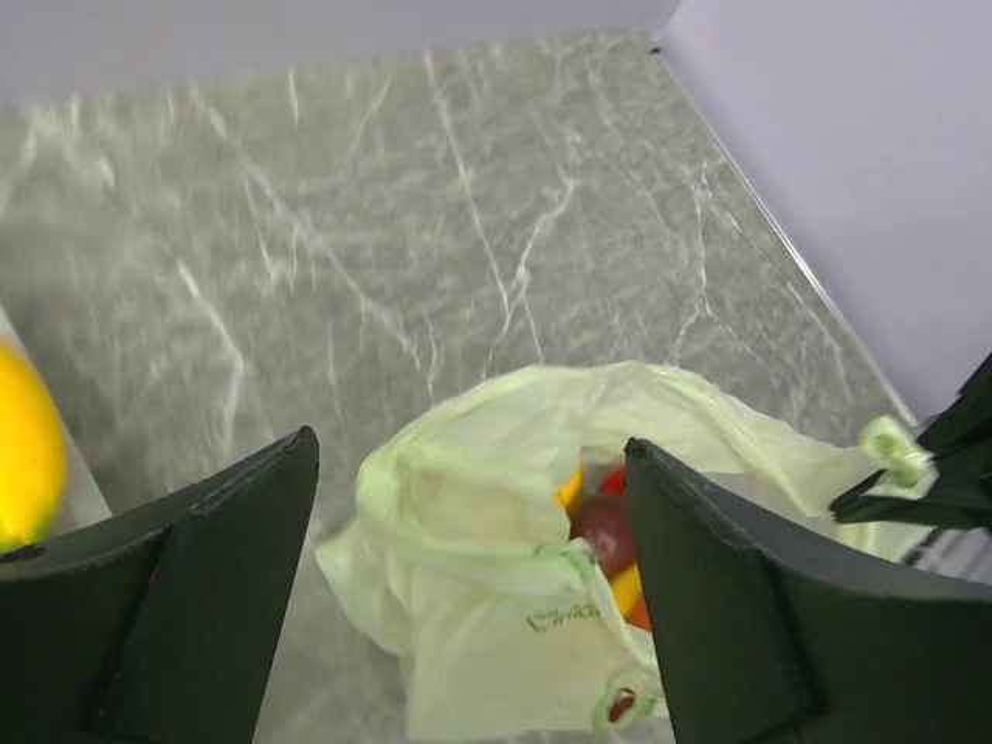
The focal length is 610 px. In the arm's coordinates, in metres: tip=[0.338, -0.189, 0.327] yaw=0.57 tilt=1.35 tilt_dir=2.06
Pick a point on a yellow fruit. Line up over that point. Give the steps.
Yellow fruit: pixel (24, 467)
Where the gripper would land: (325, 587)
Offset right in the picture ≈ -0.136 m
Offset up in the picture ≈ 0.018 m
Picture right, in the arm's axes = (cos(yaw), sin(yaw)) = (cos(0.57), sin(0.57)) = (0.842, 0.540)
Picture up, in the arm's axes = (-sin(yaw), cos(yaw)) = (-0.540, 0.842)
Move = offset right × picture right + offset up × picture up = -0.136 × (0.842, 0.540) + 0.018 × (-0.540, 0.842) = (-0.124, -0.058) m
Target = tip + move = (0.338, -0.189) + (-0.124, -0.058) = (0.214, -0.247) m
Length of the move = √((-0.124)² + (-0.058)²) = 0.137 m
Lined up already (within 0.02 m)? 0.137 ≥ 0.02, so no
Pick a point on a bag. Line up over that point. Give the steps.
Bag: pixel (512, 589)
Where the gripper would land: (325, 587)
Offset right in the picture ≈ 0.052 m
Offset up in the picture ≈ -0.020 m
Picture right, in the arm's axes = (cos(yaw), sin(yaw)) = (cos(0.57), sin(0.57)) = (0.842, 0.540)
Picture up, in the arm's axes = (-sin(yaw), cos(yaw)) = (-0.540, 0.842)
Move = offset right × picture right + offset up × picture up = 0.052 × (0.842, 0.540) + (-0.020) × (-0.540, 0.842) = (0.055, 0.011) m
Target = tip + move = (0.338, -0.189) + (0.055, 0.011) = (0.393, -0.178) m
Length of the move = √(0.055² + 0.011²) = 0.056 m
Lined up already (within 0.02 m)? 0.056 ≥ 0.02, so no
